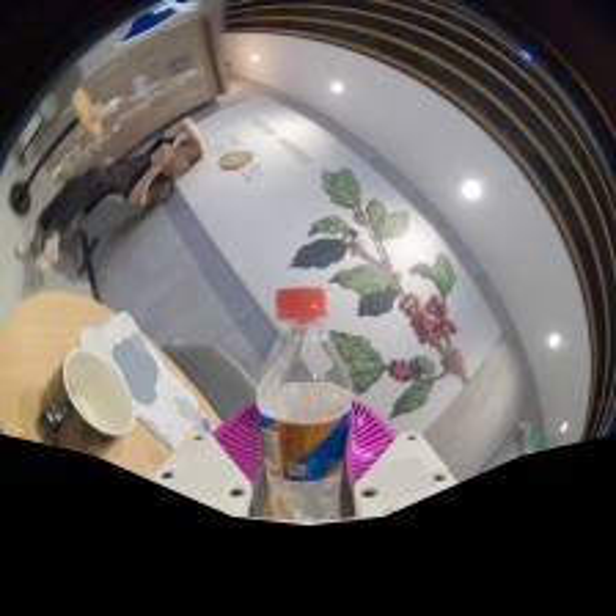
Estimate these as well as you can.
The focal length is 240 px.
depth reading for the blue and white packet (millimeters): 327
